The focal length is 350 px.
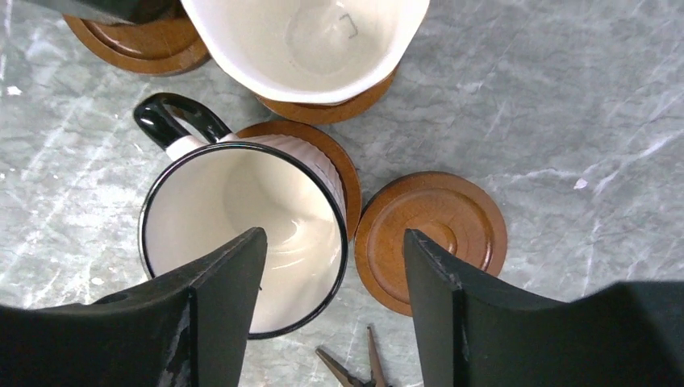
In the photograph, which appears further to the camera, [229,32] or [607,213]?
[607,213]

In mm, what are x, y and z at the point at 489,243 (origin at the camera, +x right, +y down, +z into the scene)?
(101, 37, 251)

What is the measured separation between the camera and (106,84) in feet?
0.760

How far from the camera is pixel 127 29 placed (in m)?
0.216

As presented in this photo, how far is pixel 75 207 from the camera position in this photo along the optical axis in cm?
25.0

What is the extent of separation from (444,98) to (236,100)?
5.53 inches

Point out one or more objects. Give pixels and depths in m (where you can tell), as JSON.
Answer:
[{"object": "grey marbled bench", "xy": [565, 121], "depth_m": 0.242}, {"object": "pink mug", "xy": [298, 205], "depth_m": 0.241}, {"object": "white mug", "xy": [210, 214]}, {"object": "bare coaster", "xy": [432, 232]}]

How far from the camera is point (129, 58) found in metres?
0.218

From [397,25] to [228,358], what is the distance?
0.407ft

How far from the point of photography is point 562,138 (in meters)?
0.245

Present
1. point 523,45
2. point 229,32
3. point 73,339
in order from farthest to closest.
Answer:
point 523,45, point 229,32, point 73,339

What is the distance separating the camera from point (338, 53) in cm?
21.8

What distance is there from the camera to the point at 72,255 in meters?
0.257

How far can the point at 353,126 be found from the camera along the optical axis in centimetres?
24.1

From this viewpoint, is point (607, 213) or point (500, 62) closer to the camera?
point (500, 62)

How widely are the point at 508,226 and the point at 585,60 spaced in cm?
12.4

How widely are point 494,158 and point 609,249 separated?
4.65 inches

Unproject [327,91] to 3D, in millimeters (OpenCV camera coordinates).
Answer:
(-7, -34, 119)
